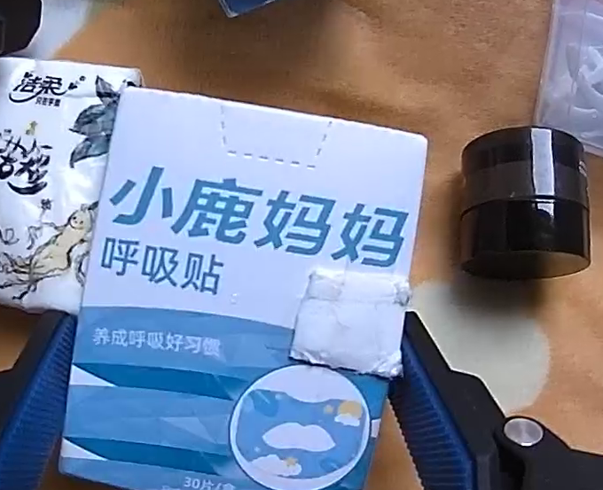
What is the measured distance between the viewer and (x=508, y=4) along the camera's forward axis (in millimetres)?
135

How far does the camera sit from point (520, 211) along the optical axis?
118 mm

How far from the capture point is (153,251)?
106mm

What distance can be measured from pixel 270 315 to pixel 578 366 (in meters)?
0.09

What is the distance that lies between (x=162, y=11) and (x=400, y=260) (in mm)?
83

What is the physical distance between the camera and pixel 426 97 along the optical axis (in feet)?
0.44

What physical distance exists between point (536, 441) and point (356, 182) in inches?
2.40

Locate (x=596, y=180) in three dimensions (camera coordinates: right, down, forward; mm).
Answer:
(85, -16, 141)

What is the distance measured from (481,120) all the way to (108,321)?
0.337 ft

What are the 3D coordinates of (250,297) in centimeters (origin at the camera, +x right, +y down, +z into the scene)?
(-1.0, 1.0, 10.7)

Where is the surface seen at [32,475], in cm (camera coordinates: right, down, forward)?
(-4.4, 4.1, 8.0)

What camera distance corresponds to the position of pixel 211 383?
10.4 centimetres

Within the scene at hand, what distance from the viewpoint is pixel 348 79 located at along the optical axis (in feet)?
0.43

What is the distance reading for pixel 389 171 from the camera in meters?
0.11

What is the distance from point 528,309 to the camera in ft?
0.45

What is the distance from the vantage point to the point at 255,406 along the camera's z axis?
0.10 meters

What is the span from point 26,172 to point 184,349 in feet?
0.17

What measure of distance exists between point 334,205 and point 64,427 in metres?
0.07
